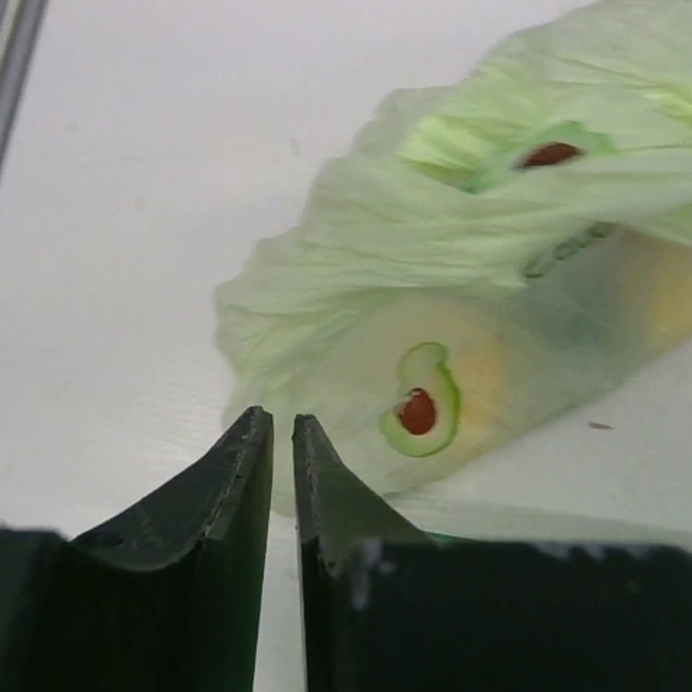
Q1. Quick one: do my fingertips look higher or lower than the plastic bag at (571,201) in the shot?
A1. Lower

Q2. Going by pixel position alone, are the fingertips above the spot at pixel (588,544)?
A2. Yep

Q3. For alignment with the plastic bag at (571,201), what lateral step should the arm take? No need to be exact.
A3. Right 0.09 meters

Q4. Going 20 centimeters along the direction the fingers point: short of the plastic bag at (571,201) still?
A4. Nope

